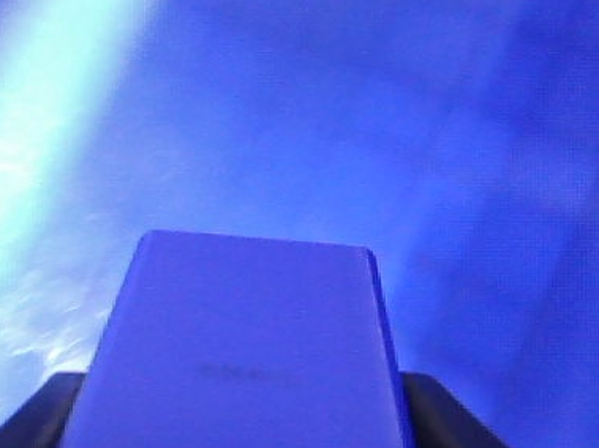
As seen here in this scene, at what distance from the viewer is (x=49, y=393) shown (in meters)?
0.10

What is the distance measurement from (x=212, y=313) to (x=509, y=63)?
22.9 centimetres

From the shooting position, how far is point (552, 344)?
0.28 m

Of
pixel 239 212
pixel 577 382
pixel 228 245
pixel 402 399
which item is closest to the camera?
pixel 402 399

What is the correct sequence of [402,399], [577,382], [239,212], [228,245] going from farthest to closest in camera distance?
[239,212], [577,382], [228,245], [402,399]

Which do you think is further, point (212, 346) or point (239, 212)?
point (239, 212)

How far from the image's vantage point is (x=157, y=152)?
319mm

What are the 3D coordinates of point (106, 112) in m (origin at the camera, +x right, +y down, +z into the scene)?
(-0.081, -0.047, 0.324)

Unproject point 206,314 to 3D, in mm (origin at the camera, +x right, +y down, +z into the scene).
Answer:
(-14, 14, 115)

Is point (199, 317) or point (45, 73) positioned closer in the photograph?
point (199, 317)

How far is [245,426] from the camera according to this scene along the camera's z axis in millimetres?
95

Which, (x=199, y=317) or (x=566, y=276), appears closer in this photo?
(x=199, y=317)

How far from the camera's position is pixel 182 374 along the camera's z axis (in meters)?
0.10

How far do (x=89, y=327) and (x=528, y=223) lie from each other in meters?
0.17

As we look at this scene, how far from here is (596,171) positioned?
0.976 ft

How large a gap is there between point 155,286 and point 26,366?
0.21m

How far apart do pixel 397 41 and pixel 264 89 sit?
56mm

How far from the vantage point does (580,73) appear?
30.8 cm

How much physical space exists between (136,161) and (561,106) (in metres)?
0.17

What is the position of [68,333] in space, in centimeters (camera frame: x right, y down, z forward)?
(-9.1, 4.4, 30.4)

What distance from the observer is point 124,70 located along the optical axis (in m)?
0.33

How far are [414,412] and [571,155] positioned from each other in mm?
221

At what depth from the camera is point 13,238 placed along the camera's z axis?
0.31m
